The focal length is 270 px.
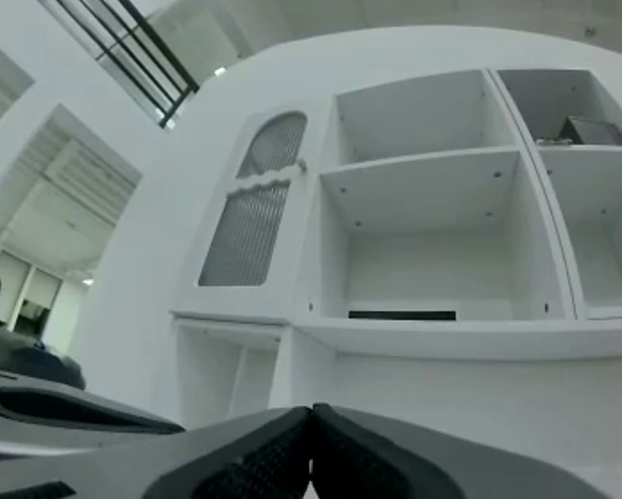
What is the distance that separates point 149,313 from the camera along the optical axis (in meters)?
0.99

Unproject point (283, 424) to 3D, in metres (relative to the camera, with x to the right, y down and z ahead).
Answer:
(-0.010, 0.064, 0.088)

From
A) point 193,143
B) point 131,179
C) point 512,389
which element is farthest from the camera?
point 131,179

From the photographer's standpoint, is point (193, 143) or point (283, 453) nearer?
point (283, 453)

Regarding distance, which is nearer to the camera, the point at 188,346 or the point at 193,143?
the point at 188,346

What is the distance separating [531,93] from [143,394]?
58.53 inches

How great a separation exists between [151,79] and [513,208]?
2.90m

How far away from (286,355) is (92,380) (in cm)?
120.7

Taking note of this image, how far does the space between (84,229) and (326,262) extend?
3.87m

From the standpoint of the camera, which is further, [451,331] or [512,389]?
[512,389]

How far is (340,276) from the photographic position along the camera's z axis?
63.3cm

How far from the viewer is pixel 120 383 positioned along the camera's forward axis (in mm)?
866

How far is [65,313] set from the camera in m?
4.95

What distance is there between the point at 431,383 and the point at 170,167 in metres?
1.82

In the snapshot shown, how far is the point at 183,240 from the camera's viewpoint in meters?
1.12

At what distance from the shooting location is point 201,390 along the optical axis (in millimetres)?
550

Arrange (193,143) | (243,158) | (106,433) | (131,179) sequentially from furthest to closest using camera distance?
(131,179)
(193,143)
(243,158)
(106,433)

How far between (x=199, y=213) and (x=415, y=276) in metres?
0.97

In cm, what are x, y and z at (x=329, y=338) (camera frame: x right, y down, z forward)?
(3.4, 15.8, 46.2)

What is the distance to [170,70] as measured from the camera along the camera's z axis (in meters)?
2.24

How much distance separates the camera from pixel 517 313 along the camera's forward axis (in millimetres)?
451

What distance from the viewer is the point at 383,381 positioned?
0.52 metres

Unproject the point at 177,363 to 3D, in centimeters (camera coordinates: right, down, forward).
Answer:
(-28.2, 23.8, 50.7)
